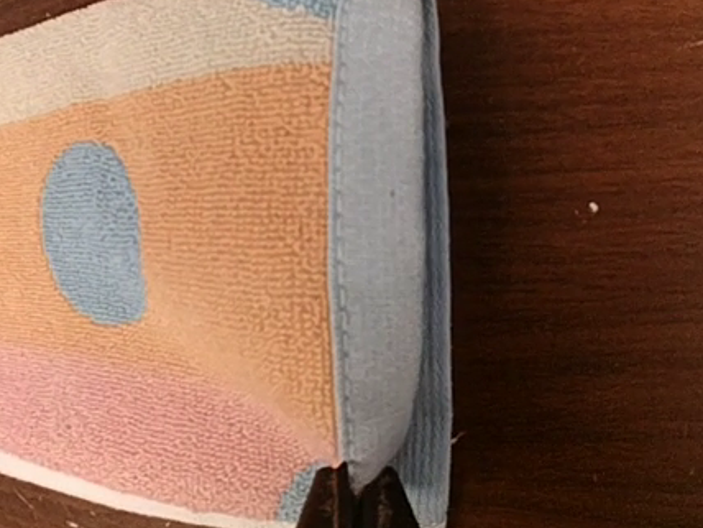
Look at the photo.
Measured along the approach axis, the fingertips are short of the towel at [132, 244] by 0.041 m.
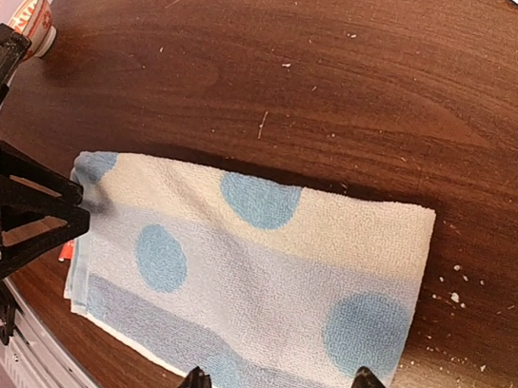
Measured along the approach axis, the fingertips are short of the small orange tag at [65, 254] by 0.138 m.
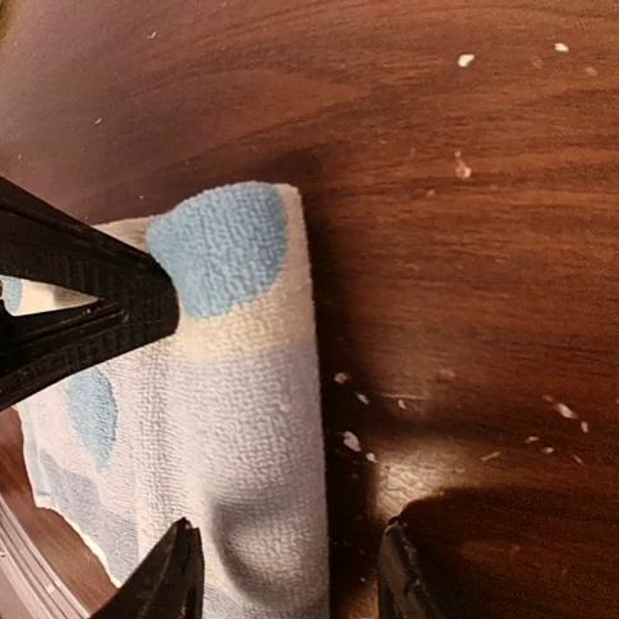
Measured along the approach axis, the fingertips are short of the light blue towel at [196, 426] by 0.019 m.
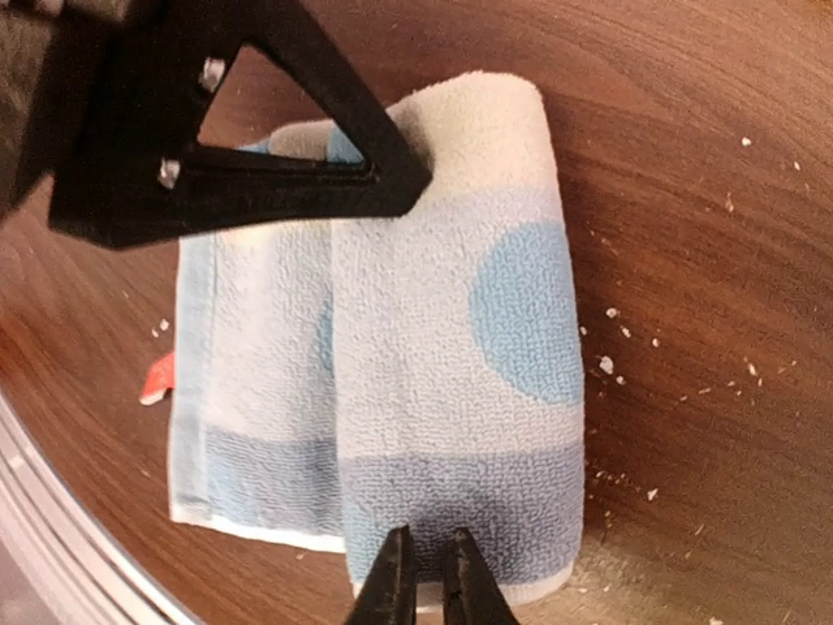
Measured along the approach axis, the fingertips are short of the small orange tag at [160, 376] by 0.075 m.
